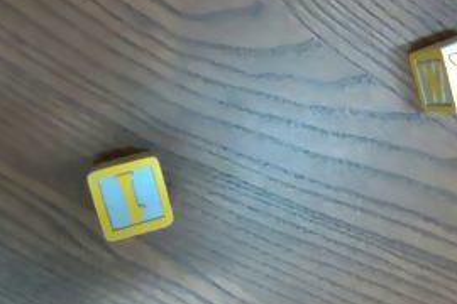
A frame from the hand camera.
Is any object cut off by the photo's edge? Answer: Yes, a block is cut off at the right edge.
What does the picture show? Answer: Two yellow-edged blocks sit on a grey-brown wood-grain surface, one at the lower left and one partly cut off at the right edge.
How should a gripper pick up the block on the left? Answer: Grip two opposite sides gently.
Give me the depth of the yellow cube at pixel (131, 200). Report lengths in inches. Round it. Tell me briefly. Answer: Somewhere near 9 inches.
